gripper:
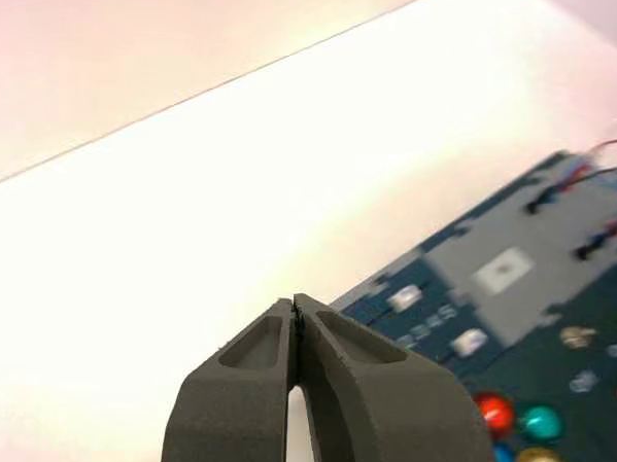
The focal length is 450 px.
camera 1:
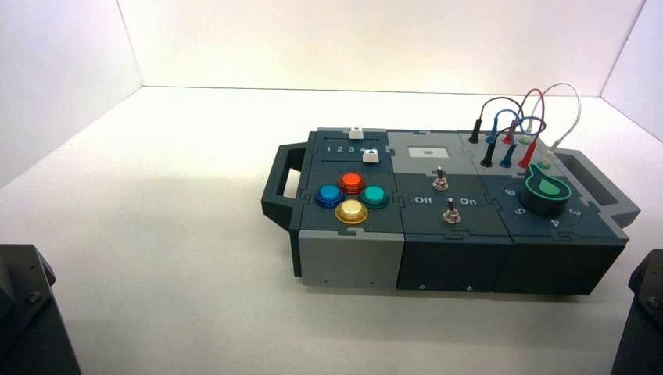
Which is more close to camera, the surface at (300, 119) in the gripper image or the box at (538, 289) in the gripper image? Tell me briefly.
It looks like the box at (538, 289) in the gripper image is nearer.
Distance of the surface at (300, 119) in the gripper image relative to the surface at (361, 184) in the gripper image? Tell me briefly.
12.2 cm
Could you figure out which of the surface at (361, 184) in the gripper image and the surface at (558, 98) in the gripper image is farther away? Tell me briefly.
That's the surface at (558, 98) in the gripper image.
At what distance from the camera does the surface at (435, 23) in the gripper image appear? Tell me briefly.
It's roughly 69.6 cm from the lens.
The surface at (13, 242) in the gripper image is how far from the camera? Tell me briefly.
That's 46.0 cm.
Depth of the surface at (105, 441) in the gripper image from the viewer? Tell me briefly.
Estimated at 37.6 cm.
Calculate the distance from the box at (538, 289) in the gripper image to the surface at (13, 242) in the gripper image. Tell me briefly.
Estimated: 52.3 cm.
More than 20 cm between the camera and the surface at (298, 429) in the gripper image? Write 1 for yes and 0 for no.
1
